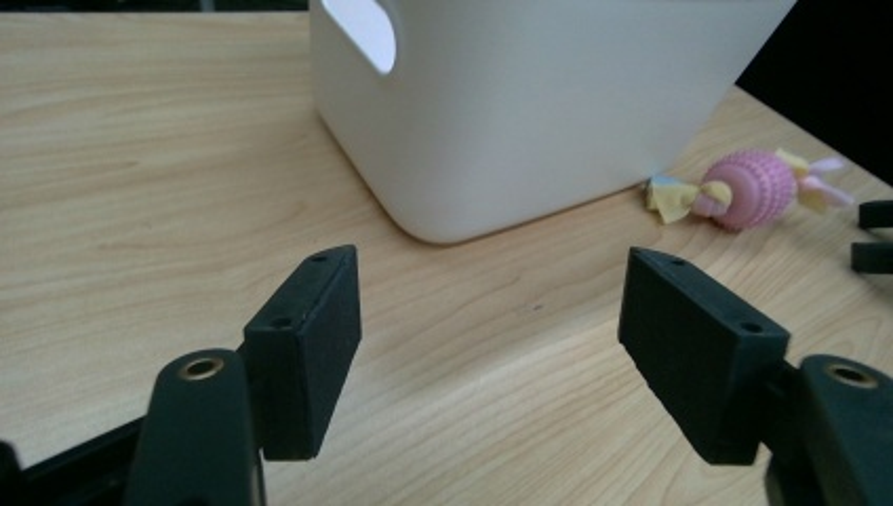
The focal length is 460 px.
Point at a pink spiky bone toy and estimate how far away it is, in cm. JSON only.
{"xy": [755, 180], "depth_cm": 30.6}
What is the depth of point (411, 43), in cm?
18.6
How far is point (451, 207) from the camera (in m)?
0.236
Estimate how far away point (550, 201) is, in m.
0.280
